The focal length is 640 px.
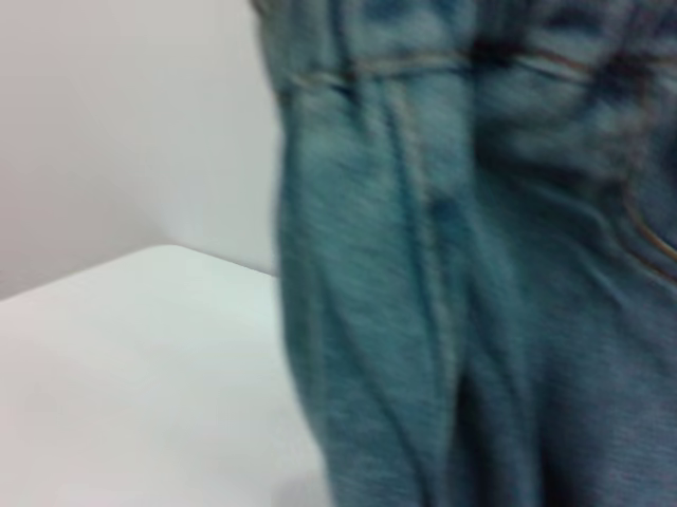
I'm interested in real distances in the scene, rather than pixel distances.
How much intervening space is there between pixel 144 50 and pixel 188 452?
36.5 cm

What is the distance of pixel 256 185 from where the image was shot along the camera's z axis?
0.55m

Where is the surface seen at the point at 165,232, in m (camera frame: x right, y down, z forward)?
(-0.183, -0.023, 0.653)

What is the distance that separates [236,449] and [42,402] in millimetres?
141

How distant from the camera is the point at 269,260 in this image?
22.64 inches

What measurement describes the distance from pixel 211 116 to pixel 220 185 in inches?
2.46

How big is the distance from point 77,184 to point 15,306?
204mm

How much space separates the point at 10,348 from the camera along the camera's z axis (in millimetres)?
477

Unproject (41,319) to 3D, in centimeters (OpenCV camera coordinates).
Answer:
(-24.2, 5.2, 51.6)

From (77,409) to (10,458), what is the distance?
4.9 centimetres

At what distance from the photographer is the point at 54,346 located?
1.557 ft

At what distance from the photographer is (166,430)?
37.6cm

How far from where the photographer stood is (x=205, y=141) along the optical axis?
56.5 cm

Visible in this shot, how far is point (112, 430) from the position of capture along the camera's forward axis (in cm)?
37.9

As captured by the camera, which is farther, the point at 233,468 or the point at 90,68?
the point at 90,68

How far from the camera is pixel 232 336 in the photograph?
0.47 metres

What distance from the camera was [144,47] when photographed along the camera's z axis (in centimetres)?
56.1

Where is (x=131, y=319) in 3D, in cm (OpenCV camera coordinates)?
(-16.8, 5.1, 50.7)

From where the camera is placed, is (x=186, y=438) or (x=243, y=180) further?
(x=243, y=180)

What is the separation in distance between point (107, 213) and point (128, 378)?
1.035ft

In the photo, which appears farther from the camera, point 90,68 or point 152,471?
point 90,68
